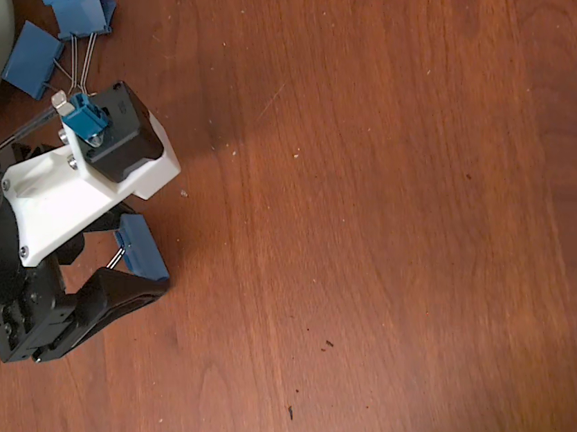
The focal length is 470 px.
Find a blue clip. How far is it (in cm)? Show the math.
Pixel: (37, 50)
Edge pixels: (20, 88), (46, 32)
Size in the image = √((46 - 20)² + (88 - 32)²) = 62 px
Actual size ≈ 4.9 cm
Depth = focal length × actual size / size in the image = 470 × 4.9 / 62 = 37.1 cm
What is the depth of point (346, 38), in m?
0.289
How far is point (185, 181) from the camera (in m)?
0.332
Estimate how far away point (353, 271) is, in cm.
27.6
